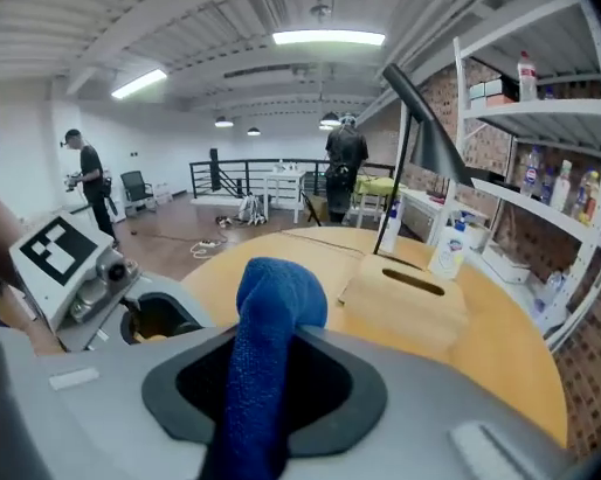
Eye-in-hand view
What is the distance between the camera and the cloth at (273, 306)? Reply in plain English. Close to 0.08 meters.
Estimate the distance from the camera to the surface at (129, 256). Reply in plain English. Roughly 1.62 meters from the viewpoint.
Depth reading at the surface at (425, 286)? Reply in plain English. It's 0.31 meters away.
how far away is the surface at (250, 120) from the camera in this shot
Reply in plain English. Depth: 4.44 meters.
